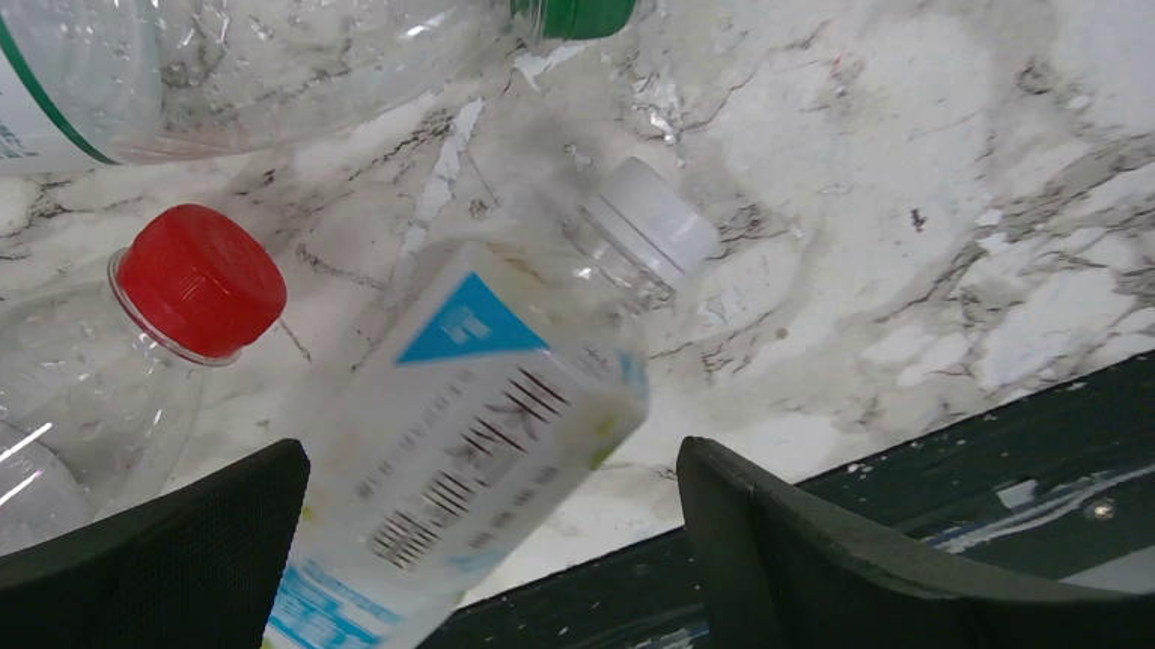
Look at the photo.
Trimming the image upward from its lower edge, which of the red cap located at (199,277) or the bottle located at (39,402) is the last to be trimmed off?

The red cap.

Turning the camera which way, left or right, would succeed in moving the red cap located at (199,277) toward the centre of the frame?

Left.

